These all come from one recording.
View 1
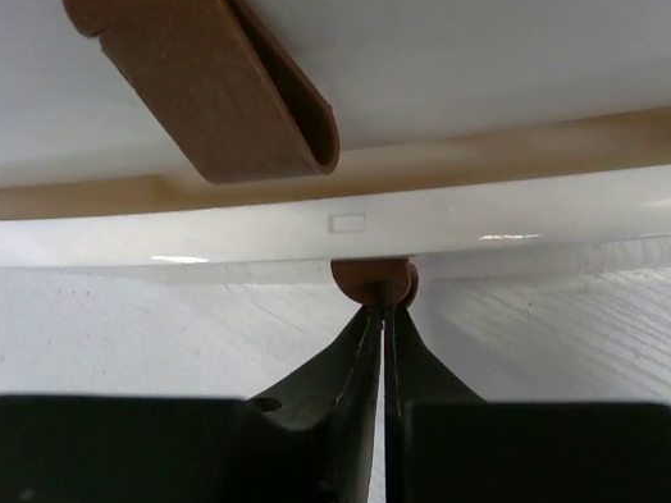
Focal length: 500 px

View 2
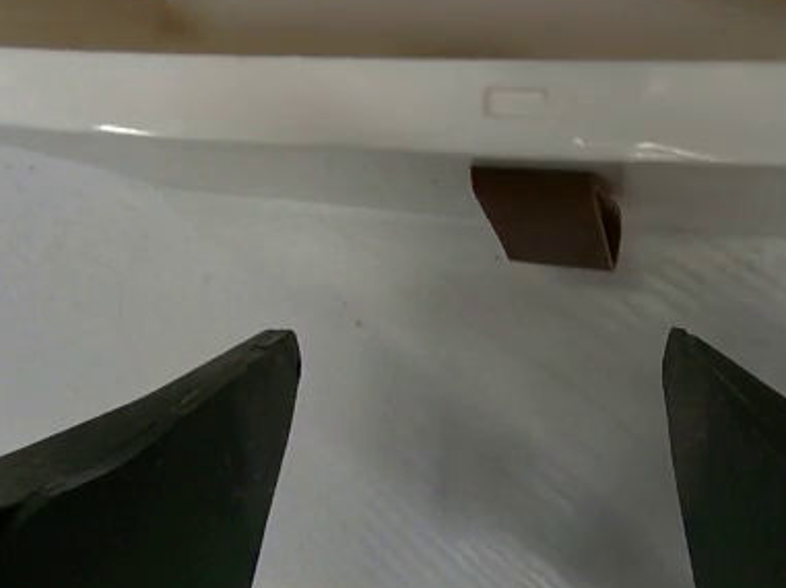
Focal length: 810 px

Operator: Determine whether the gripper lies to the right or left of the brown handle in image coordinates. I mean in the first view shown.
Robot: right
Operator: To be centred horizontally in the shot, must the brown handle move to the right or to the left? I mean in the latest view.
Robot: left
